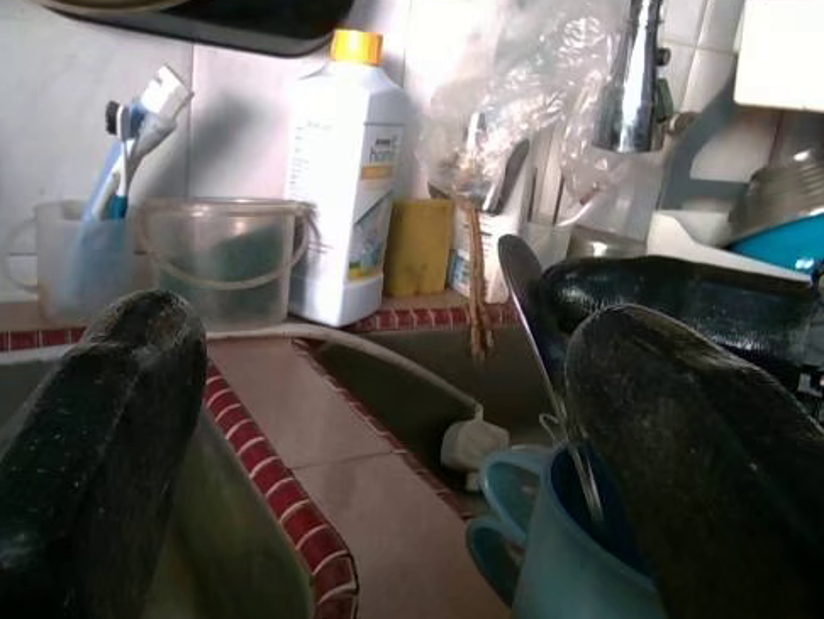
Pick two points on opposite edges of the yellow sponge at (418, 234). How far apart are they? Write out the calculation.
True span ~ 8.9 cm
Endpoints: (415, 294), (421, 201)
Span in pixels = sqrt((421 - 415)**2 + (294 - 201)**2) = 93 px
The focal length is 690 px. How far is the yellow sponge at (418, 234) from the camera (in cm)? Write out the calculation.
Depth = focal length * true span / span in pixels = 690 * 8.9 / 93 = 66.0 cm
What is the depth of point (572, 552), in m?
0.168
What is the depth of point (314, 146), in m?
0.521
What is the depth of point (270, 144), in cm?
57.7
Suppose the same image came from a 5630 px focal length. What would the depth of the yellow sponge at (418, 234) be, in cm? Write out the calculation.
Depth = focal length * true span / span in pixels = 5630 * 8.9 / 93 = 538.8 cm
